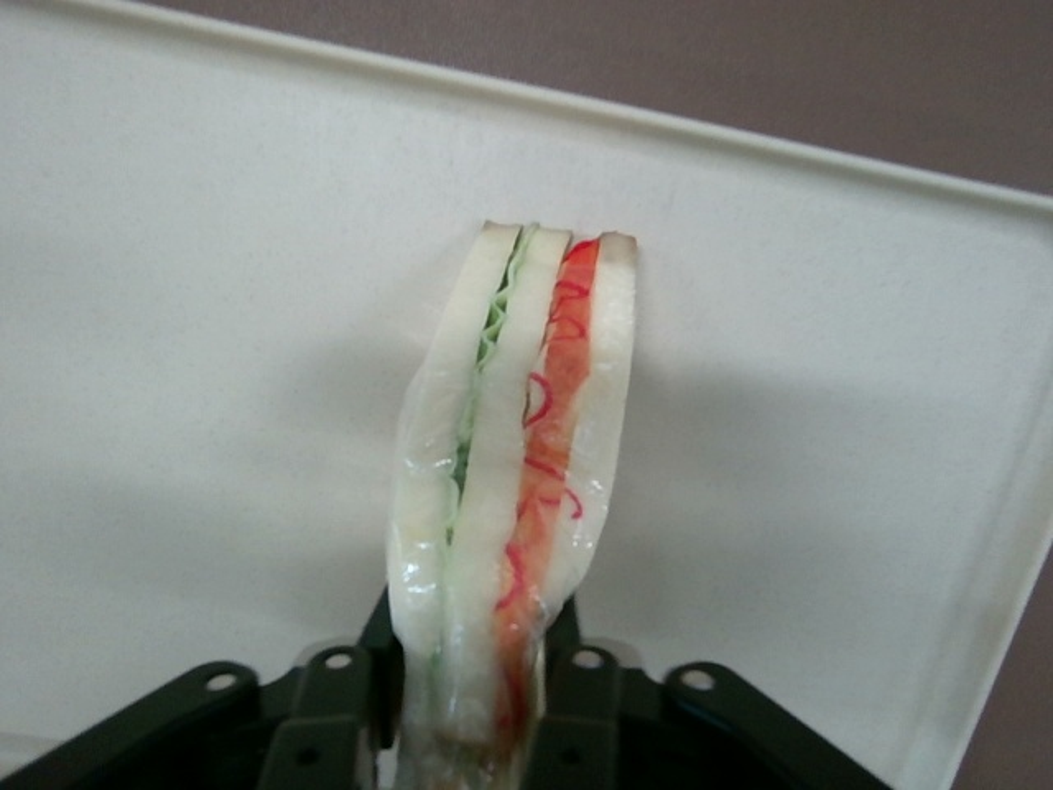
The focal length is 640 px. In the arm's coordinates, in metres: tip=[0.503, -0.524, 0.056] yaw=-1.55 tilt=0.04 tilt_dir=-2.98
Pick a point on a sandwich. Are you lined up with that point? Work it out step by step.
Sandwich: at (512, 478)
Spot straight below the gripper: (483, 607)
Gap right in the image ≈ 0.009 m
Gap up in the image ≈ 0.042 m
Image right, in the arm's axes = (cos(yaw), sin(yaw)) = (cos(-1.55), sin(-1.55)) = (0.021, -1.000)
Image up, in the arm's axes = (-sin(yaw), cos(yaw)) = (1.000, 0.021)
Move = gap right · image right + gap up · image up = 0.009 · (0.021, -1.000) + 0.042 · (1.000, 0.021) = (0.042, -0.008) m
Target = tip + move = (0.503, -0.524) + (0.042, -0.008) = (0.545, -0.532) m
Length of the move = √(0.042² + (-0.008)²) = 0.043 m
Lined up (within 0.02 m)? 0.043 ≥ 0.02, so no
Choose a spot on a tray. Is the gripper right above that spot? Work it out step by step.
Tray: at (198, 329)
Spot straight below the gripper: (483, 607)
Gap right in the image ≈ -0.091 m
Gap up in the image ≈ 0.067 m
Image right, in the arm's axes = (cos(yaw), sin(yaw)) = (cos(-1.55), sin(-1.55)) = (0.021, -1.000)
Image up, in the arm's axes = (-sin(yaw), cos(yaw)) = (1.000, 0.021)
Move = gap right · image right + gap up · image up = -0.091 · (0.021, -1.000) + 0.067 · (1.000, 0.021) = (0.065, 0.092) m
Target = tip + move = (0.503, -0.524) + (0.065, 0.092) = (0.568, -0.432) m
Length of the move = √(0.065² + 0.092²) = 0.113 m
Lined up (within 0.02 m)? 0.113 ≥ 0.02, so no
